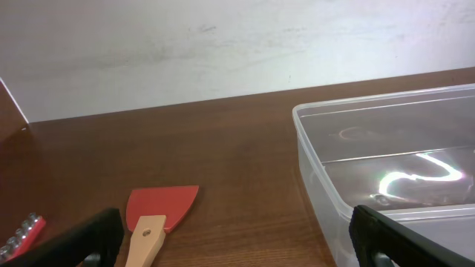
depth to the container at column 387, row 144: 35 cm
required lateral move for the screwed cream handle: left
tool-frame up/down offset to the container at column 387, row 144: down by 10 cm
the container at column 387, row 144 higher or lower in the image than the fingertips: higher
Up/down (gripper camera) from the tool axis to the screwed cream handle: down
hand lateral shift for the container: right by 22 cm
